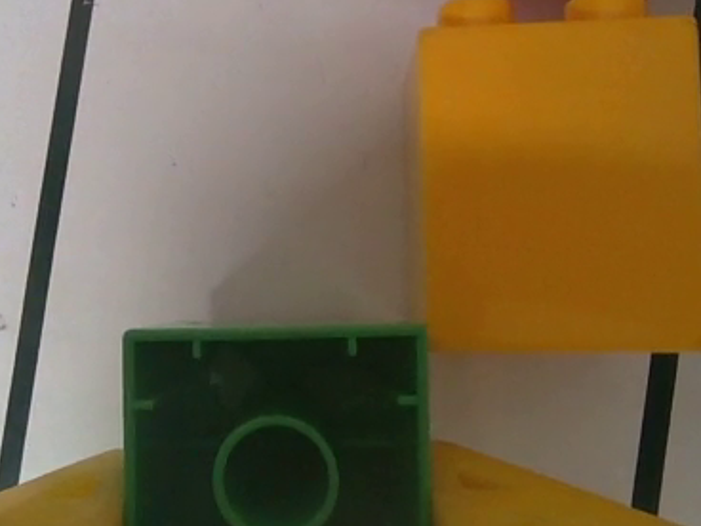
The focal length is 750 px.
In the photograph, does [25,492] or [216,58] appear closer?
[25,492]

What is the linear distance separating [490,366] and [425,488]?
0.142 feet

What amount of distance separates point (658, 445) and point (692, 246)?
1.74 inches

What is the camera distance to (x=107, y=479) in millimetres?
81

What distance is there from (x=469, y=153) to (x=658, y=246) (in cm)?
2.3

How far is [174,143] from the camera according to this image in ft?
0.395

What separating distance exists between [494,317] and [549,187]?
1.6 centimetres

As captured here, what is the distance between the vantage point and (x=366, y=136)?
0.395 feet

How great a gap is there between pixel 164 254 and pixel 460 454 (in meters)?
0.057

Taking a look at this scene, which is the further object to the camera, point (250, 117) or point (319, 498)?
point (250, 117)

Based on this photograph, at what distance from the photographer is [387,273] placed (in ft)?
0.395

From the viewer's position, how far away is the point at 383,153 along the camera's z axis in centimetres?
12.0

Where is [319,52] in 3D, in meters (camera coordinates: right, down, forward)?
(-0.005, -0.034, 0.120)

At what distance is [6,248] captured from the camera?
4.76 inches

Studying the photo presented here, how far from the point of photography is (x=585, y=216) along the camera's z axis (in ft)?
0.291

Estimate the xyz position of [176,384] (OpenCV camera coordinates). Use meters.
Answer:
(-0.019, 0.013, 0.082)

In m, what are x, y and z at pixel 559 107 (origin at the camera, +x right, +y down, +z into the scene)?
(0.024, -0.018, 0.089)

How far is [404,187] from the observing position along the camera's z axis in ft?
0.395

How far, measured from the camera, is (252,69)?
0.120 metres
